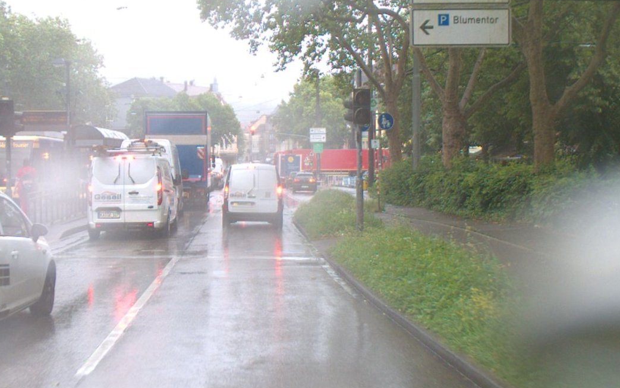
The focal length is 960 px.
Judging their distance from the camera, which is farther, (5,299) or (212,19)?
(212,19)

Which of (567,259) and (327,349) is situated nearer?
(327,349)

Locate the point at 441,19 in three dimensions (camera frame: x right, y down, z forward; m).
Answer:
(2.40, -3.03, 17.51)

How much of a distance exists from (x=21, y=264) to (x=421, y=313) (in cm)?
417

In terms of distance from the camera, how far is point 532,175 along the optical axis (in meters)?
24.9

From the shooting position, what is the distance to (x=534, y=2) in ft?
57.1

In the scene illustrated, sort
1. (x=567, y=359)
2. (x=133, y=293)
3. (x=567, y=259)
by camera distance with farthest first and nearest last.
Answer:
1. (x=133, y=293)
2. (x=567, y=259)
3. (x=567, y=359)

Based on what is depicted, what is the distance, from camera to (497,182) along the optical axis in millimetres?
26342

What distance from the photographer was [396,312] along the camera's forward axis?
11.1m

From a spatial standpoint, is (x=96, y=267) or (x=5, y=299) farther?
(x=96, y=267)

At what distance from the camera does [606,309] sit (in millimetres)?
10684

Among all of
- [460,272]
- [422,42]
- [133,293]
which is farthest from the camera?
[133,293]

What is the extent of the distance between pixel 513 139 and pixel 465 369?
408 inches

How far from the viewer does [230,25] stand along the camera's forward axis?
41.5 metres

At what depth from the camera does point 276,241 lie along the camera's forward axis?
88.2 ft

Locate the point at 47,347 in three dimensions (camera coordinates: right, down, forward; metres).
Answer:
(-2.53, 1.41, 9.19)

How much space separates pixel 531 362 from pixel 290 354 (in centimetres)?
228

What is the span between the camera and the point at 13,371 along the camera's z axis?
819 cm

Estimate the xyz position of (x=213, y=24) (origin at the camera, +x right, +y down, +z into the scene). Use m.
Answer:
(-3.90, -6.48, 38.25)

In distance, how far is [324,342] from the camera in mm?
9625

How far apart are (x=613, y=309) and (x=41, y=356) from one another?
605cm

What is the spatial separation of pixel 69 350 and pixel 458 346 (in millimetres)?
3633

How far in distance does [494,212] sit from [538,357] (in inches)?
788
